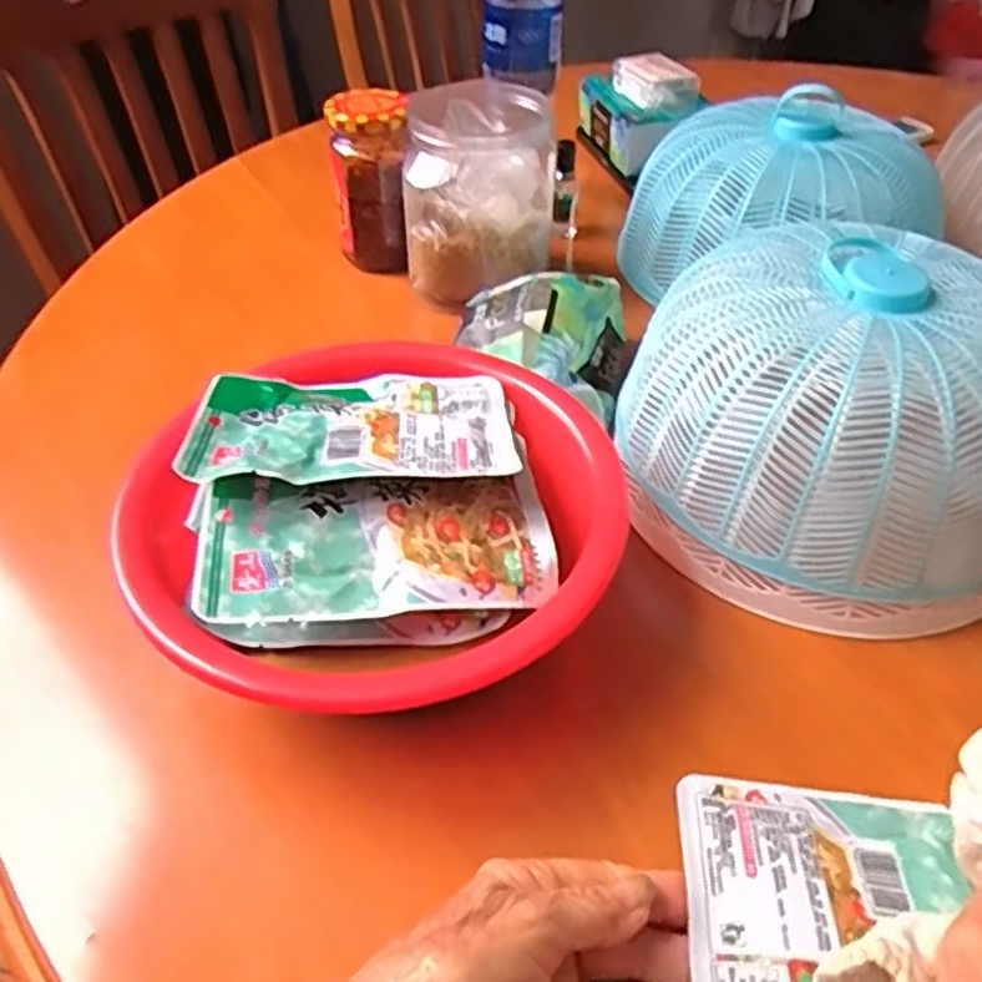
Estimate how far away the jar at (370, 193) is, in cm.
66.9
